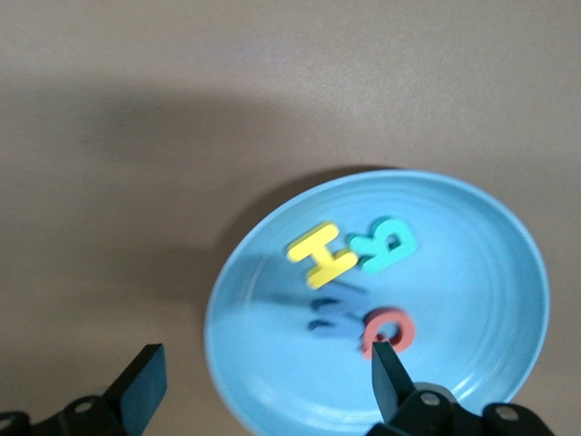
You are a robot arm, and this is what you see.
(1) how far should the hand go to the side and up or down to be in front of the blue plate at column 472, row 273
(A) 12.0 centimetres left; 2.1 centimetres up
(B) 12.0 centimetres right; 2.1 centimetres up
(C) 12.0 centimetres right; 2.1 centimetres down
(D) 12.0 centimetres left; 2.1 centimetres down
Solution: (B)
(2) find the forward offset of the blue plate at column 472, row 273 from the fingertips along the gripper's axis
(A) 2.9 centimetres
(B) 4.9 centimetres
Solution: (B)
